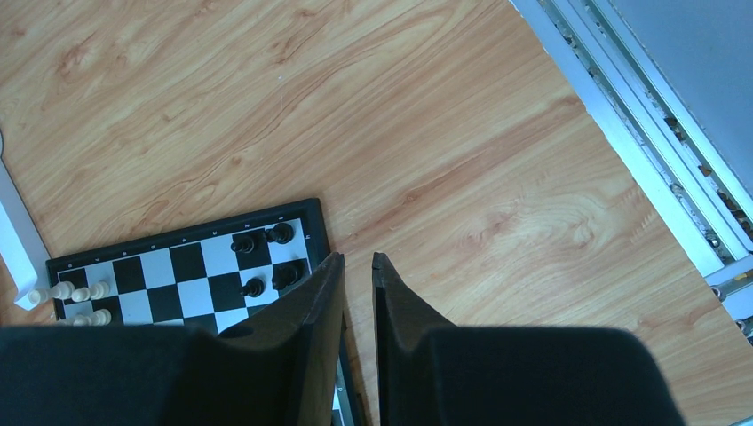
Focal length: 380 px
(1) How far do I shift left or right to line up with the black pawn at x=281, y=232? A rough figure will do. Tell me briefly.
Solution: Close to 7 centimetres left.
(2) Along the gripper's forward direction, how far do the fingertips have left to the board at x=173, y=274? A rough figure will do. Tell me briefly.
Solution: Roughly 9 centimetres ahead of the tips.
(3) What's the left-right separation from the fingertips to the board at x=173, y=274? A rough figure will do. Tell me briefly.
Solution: 17 centimetres left to line up with the board at x=173, y=274.
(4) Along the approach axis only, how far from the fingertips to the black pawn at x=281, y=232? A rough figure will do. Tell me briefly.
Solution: The black pawn at x=281, y=232: 10 centimetres.
